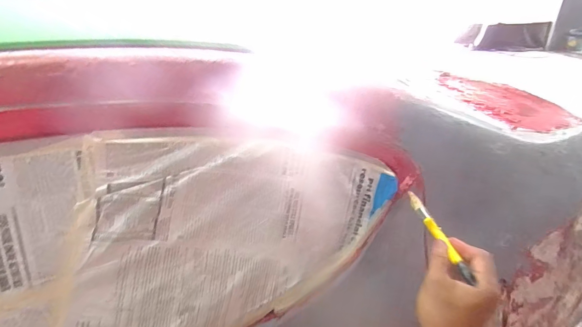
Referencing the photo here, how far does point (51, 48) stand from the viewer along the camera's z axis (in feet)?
1.272

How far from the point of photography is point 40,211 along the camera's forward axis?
362 millimetres

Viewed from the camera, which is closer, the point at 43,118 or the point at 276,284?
the point at 43,118

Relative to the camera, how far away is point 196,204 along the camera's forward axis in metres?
0.425

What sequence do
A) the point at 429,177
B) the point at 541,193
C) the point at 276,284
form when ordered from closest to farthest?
the point at 276,284, the point at 429,177, the point at 541,193

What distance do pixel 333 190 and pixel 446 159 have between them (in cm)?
26.3

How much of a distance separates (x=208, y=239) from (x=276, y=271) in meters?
0.113

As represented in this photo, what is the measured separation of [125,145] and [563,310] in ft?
3.598

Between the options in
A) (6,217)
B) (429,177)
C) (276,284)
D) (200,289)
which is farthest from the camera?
(429,177)

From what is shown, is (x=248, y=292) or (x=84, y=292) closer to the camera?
(x=84, y=292)

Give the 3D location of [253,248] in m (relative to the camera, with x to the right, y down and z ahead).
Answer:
(-0.052, 0.120, 0.462)

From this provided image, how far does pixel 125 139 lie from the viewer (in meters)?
0.393

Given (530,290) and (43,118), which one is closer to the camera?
(43,118)

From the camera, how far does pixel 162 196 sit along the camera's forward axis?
1.332 feet

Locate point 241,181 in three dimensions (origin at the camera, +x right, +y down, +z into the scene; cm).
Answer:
(-6.8, 2.4, 45.0)

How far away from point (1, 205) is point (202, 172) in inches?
8.19

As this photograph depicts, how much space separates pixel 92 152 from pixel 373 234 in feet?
1.378

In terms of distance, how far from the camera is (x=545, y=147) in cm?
76.4

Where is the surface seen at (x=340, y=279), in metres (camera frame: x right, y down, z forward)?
(0.079, 0.187, 0.526)

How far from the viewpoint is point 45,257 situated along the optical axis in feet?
1.196

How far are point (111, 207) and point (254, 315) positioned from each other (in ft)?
0.802

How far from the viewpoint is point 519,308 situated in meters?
0.721

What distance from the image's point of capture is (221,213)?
1.450 feet
